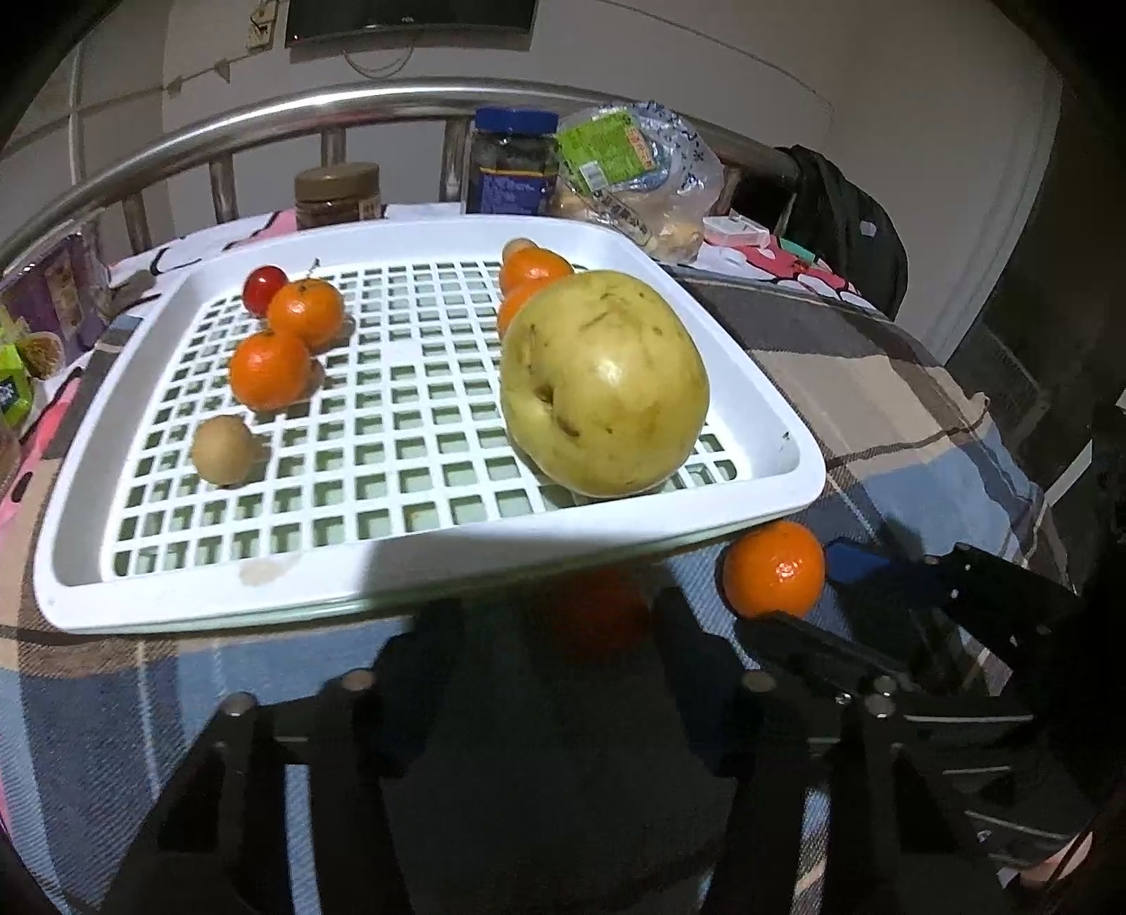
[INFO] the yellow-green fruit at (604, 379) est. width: 7 cm
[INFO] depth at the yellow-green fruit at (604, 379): 11 cm
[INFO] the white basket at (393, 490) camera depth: 14 cm
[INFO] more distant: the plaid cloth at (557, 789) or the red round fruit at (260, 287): The red round fruit
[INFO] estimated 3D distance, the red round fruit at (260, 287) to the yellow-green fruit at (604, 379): 20 cm
